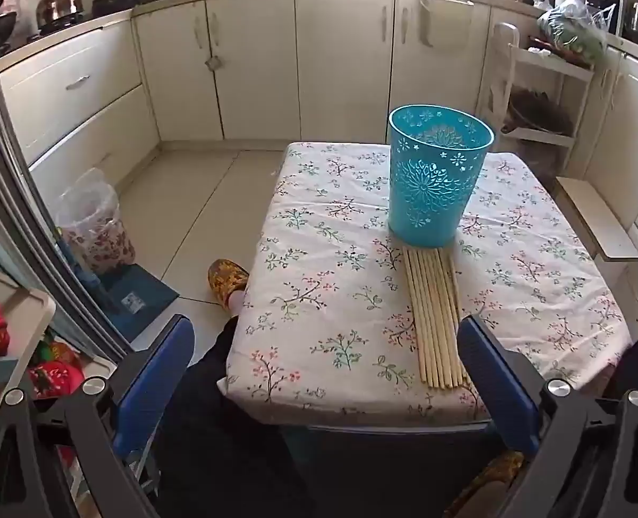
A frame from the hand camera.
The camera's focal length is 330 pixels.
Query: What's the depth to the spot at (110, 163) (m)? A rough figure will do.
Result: 1.12
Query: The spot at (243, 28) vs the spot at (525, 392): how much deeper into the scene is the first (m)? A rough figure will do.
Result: 0.94
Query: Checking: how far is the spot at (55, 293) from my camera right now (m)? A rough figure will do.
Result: 0.45
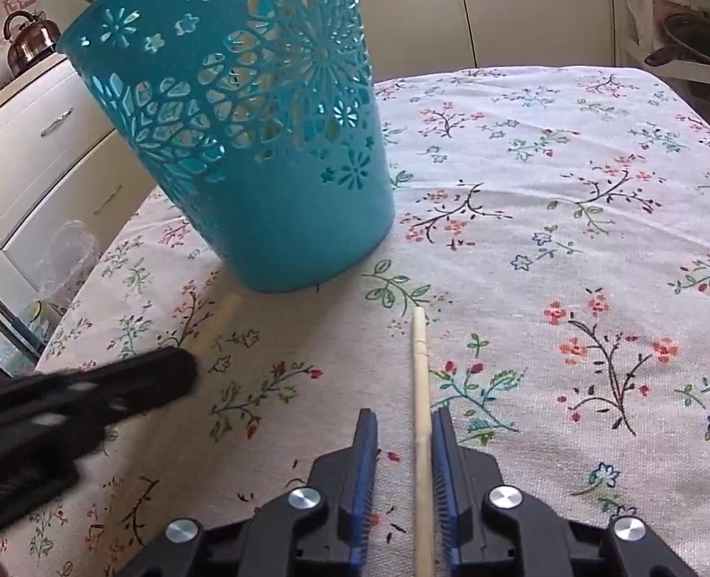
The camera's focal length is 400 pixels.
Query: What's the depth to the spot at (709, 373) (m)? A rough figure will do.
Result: 0.10
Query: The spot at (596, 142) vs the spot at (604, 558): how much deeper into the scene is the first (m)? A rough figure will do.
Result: 0.16
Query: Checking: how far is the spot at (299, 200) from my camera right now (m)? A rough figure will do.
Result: 0.16
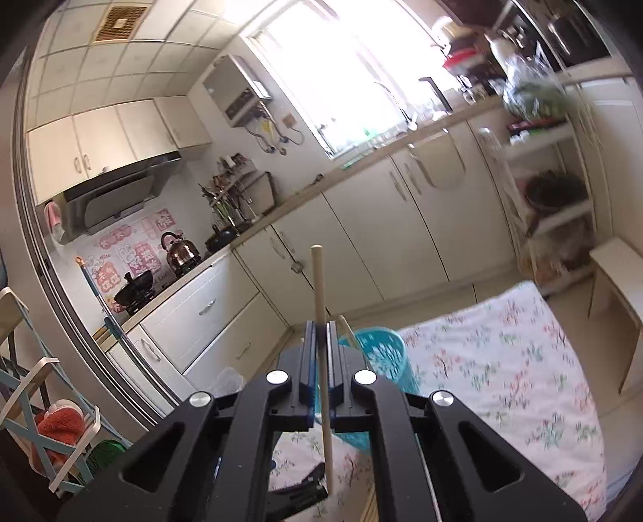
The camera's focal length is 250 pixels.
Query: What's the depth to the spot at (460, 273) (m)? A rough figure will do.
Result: 1.05
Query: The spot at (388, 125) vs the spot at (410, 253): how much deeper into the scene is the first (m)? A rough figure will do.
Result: 0.22
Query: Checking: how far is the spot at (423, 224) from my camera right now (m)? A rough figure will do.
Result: 1.01
